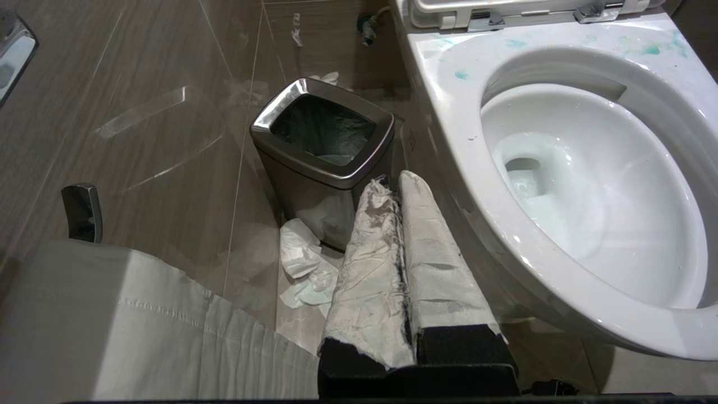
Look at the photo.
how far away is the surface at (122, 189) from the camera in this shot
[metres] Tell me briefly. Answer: The depth of the surface at (122, 189) is 0.311 metres.
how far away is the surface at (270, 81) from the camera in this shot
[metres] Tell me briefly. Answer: The depth of the surface at (270, 81) is 0.953 metres.
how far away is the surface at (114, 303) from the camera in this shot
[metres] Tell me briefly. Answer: The depth of the surface at (114, 303) is 0.153 metres.
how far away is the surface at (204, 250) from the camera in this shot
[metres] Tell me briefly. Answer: The depth of the surface at (204, 250) is 0.456 metres.
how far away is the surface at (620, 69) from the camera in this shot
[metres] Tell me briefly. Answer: The depth of the surface at (620, 69) is 0.531 metres.
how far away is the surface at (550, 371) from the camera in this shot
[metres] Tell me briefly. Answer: The depth of the surface at (550, 371) is 0.669 metres.
